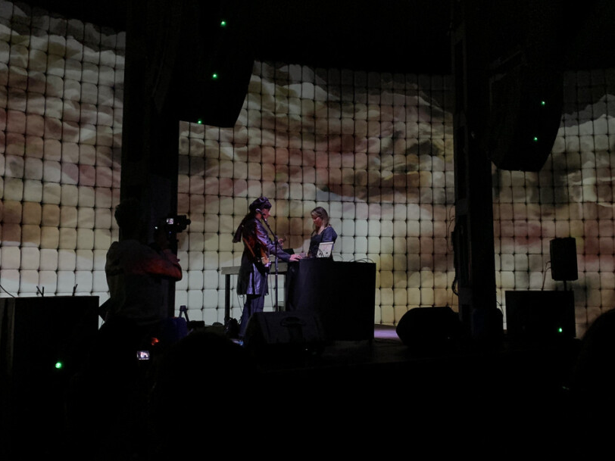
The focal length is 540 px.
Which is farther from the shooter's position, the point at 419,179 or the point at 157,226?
the point at 419,179

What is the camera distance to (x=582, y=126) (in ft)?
21.4

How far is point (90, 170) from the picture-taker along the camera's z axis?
5358mm

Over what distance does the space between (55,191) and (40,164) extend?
272 mm

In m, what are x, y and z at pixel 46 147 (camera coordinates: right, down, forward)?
(-2.43, -0.78, 5.15)

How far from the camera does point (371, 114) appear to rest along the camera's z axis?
663cm

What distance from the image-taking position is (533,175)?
654 centimetres

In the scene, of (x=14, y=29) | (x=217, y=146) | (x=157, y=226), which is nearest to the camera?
(x=157, y=226)

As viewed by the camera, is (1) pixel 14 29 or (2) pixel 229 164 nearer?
(1) pixel 14 29

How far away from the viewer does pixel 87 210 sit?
530 centimetres

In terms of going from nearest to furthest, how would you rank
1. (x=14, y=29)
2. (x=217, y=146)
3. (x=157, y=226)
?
(x=157, y=226)
(x=14, y=29)
(x=217, y=146)

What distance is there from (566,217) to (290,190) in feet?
11.0

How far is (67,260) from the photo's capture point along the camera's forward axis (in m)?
5.17

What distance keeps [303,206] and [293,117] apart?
106 centimetres

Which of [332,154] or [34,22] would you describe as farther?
[332,154]

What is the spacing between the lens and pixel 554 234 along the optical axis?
6504mm

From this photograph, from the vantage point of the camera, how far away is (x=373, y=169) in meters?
6.55

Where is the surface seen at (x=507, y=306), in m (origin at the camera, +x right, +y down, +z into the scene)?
(1.29, 0.49, 3.49)

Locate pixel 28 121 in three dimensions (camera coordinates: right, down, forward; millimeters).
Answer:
(-2559, -1002, 5067)

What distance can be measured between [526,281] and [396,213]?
1751 millimetres

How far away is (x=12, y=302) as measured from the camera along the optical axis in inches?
98.0

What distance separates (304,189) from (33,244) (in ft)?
9.38

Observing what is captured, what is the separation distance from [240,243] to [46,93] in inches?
95.1
